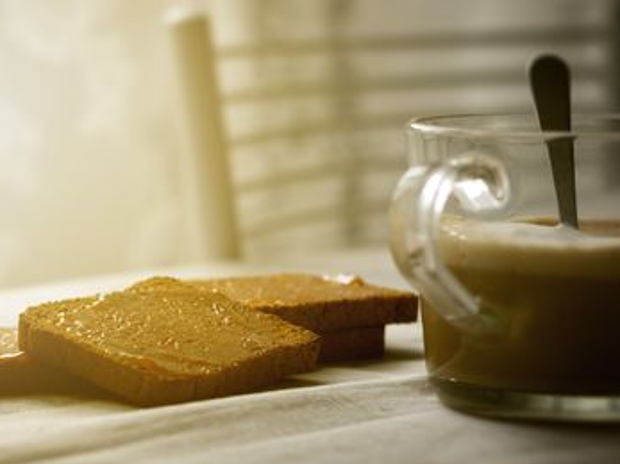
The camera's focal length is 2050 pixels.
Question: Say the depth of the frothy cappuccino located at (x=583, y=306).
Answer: Somewhere near 640 millimetres.

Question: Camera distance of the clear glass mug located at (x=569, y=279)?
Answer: 638 millimetres from the camera.

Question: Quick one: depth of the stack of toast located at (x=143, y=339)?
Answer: I'd say 710 millimetres.

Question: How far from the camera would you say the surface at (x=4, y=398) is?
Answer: The camera is 702 millimetres from the surface at (x=4, y=398).

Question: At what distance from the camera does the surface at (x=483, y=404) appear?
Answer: I'd estimate 667 millimetres.

